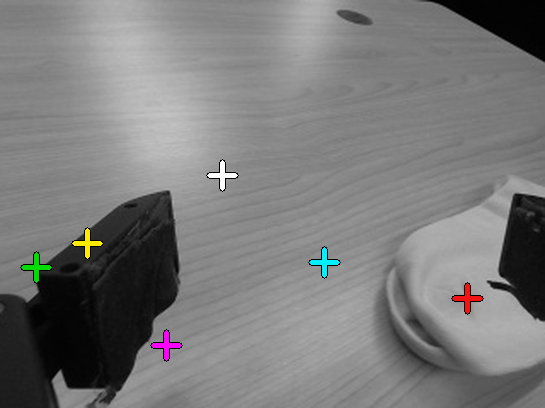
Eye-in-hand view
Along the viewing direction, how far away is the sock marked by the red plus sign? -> 16.0 cm
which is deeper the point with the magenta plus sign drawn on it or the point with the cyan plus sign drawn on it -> the point with the cyan plus sign drawn on it
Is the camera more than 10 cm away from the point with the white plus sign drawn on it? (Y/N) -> Y
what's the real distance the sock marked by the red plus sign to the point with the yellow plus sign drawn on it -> 15.5 cm
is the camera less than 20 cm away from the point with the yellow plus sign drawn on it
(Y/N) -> Y
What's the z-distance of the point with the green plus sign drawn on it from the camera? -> 15.4 cm
